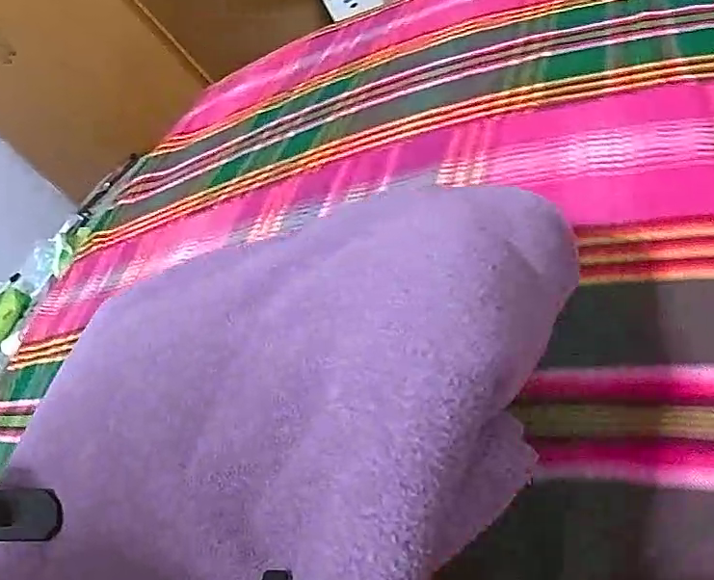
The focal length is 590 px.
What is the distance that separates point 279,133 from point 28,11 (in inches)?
39.31

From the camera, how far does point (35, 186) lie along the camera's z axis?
1631mm

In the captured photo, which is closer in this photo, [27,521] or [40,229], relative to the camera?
[27,521]

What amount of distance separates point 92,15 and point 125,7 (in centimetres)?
9.7

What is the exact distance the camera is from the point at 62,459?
0.201m

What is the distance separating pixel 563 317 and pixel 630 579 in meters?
0.097

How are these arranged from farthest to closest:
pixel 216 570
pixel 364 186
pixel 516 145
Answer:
pixel 364 186
pixel 516 145
pixel 216 570

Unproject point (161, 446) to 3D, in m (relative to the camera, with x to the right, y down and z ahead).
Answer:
(-0.063, 0.048, 0.176)

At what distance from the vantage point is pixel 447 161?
309 millimetres

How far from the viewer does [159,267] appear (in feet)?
1.419

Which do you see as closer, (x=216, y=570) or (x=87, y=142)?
(x=216, y=570)

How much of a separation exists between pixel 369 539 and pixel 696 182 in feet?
0.651

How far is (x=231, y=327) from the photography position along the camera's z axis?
0.199 metres

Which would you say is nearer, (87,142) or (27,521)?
(27,521)

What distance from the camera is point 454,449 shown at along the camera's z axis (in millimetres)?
108

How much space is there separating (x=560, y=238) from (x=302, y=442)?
0.280 feet

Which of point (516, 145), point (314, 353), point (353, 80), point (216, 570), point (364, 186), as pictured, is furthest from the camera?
point (353, 80)

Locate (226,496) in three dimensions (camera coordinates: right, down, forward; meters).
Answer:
(-0.035, 0.054, 0.148)

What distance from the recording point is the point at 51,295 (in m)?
0.574

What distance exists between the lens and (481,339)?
122mm

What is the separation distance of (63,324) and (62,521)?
0.356 m

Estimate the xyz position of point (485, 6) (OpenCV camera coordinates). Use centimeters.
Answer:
(10.4, -24.2, 44.7)

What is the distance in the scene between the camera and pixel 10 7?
1051 mm
